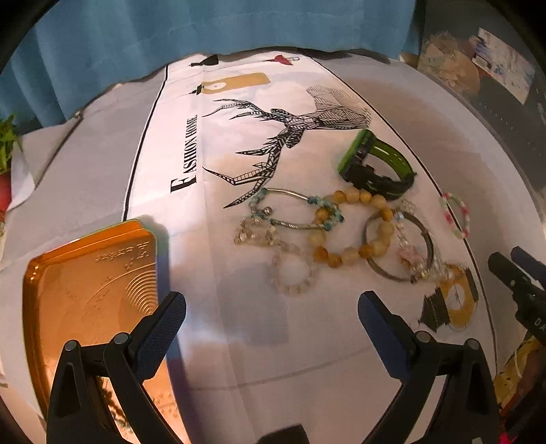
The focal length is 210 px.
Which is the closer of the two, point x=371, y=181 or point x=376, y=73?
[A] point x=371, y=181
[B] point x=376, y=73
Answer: A
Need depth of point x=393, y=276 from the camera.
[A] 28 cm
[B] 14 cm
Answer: B
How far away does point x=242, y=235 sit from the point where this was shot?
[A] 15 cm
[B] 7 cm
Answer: A
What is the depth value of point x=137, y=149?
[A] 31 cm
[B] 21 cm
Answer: B
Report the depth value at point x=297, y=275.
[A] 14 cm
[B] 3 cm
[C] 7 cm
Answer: A
